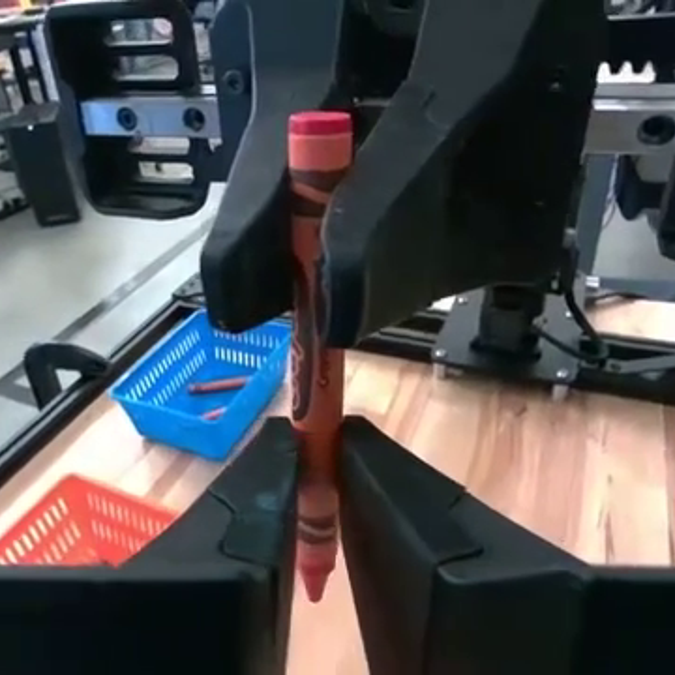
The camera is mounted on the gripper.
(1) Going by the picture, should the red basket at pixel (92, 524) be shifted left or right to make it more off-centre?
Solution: left
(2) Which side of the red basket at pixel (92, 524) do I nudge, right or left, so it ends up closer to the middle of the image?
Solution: left
